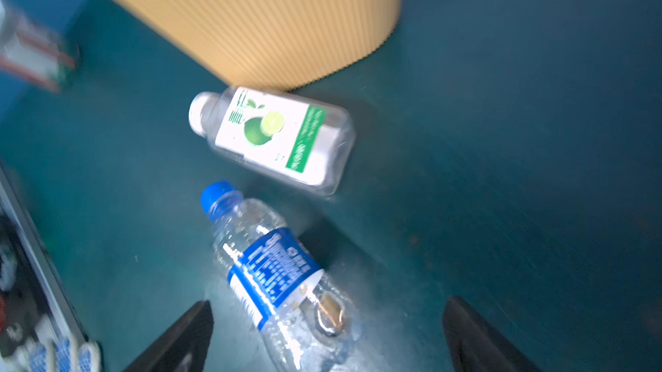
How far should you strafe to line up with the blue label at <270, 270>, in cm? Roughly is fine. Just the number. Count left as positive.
+3

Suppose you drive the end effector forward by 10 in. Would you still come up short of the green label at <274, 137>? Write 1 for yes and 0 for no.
0

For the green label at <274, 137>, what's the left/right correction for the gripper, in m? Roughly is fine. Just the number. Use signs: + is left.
+0.04

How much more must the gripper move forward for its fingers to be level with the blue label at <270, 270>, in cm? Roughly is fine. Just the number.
6

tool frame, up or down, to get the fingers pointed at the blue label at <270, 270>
down

